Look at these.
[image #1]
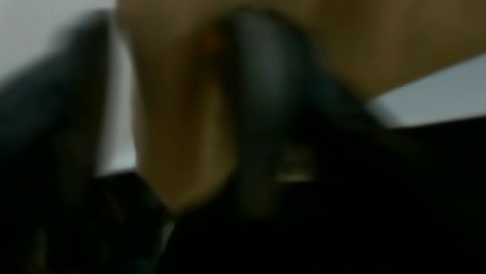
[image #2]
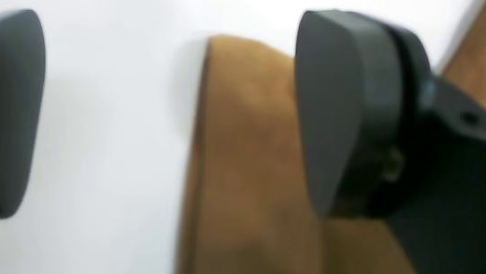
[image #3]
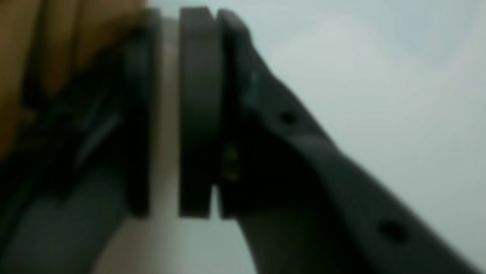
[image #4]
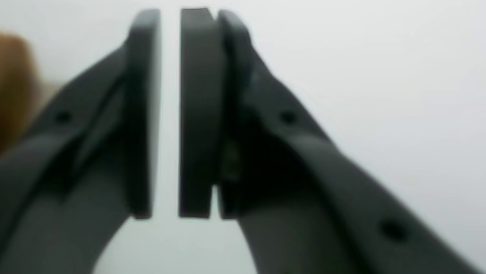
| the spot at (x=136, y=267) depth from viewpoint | 0.16 metres |
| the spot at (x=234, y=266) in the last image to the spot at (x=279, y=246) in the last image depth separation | 0.07 metres |
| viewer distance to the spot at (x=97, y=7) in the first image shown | 0.18 metres |
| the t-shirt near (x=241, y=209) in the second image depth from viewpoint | 0.19 metres |
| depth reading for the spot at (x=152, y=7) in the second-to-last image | 0.12 metres |
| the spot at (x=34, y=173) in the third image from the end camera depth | 0.20 metres |
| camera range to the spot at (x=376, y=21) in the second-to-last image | 0.11 metres |
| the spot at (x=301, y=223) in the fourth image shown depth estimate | 0.08 metres |
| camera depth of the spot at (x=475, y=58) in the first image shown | 0.17 metres |
